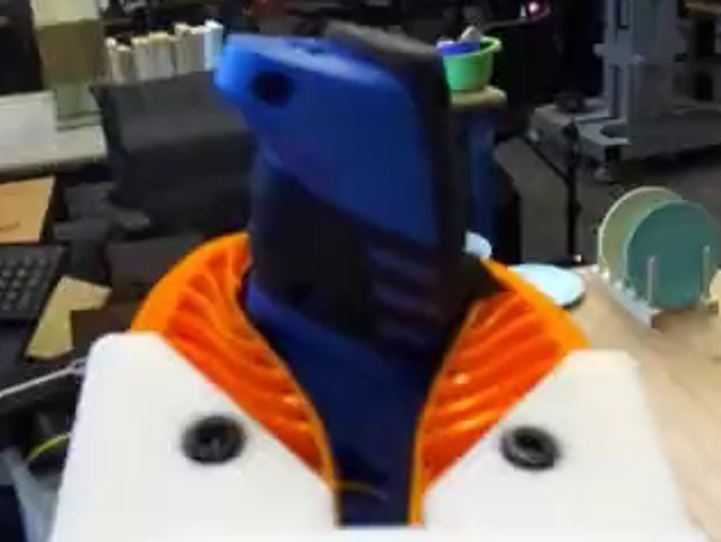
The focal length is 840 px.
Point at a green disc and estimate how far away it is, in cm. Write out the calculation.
Pixel: (676, 230)
Edge pixels: (648, 302), (696, 206)
Size in the image = √((696 − 648)² + (302 − 206)²) = 107 px
Real size ≈ 11.4 cm
Depth = focal length × real size / size in the image = 840 × 11.4 / 107 = 89.5 cm
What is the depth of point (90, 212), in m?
2.039
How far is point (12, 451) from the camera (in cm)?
26.8
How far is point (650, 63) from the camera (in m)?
3.903
